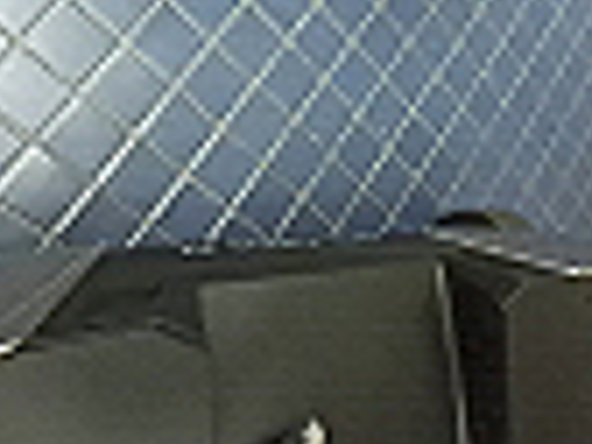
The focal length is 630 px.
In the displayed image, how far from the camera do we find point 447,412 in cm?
41.4

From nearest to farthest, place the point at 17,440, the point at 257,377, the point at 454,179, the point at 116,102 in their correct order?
1. the point at 17,440
2. the point at 257,377
3. the point at 116,102
4. the point at 454,179

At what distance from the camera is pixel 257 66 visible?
59.4 cm

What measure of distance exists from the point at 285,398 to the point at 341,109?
354 millimetres

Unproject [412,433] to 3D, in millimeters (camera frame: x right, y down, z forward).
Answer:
(74, 134, 399)

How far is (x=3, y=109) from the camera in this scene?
1.642 feet

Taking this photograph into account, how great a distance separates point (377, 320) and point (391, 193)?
299mm

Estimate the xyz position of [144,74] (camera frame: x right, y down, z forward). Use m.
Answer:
(-0.123, -0.123, 0.546)

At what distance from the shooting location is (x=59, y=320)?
29.5 cm

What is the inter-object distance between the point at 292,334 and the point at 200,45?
1.004 ft

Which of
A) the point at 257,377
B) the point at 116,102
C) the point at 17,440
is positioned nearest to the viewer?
the point at 17,440

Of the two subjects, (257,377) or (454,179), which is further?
(454,179)

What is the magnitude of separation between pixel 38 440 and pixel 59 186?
29.2 centimetres

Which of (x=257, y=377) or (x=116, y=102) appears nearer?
(x=257, y=377)

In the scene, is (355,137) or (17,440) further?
(355,137)

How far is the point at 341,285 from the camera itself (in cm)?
38.9

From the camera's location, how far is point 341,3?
0.632 m

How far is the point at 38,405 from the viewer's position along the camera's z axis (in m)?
0.267

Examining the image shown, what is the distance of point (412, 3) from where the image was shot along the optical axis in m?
0.675

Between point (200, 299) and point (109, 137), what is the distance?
0.241 m

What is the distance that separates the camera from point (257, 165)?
60.1cm

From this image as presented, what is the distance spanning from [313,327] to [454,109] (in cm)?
42.8

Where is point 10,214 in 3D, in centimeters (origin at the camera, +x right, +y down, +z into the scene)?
(-20.8, -0.6, 50.8)
